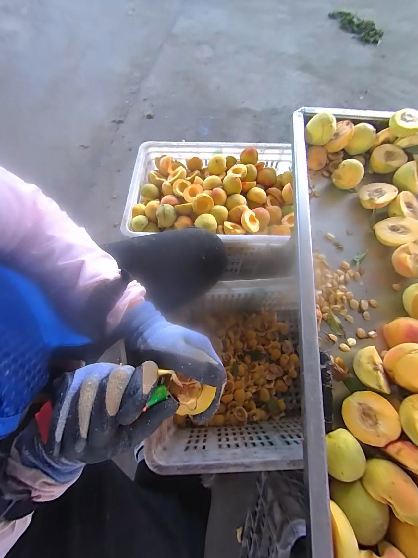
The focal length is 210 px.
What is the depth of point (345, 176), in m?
0.405
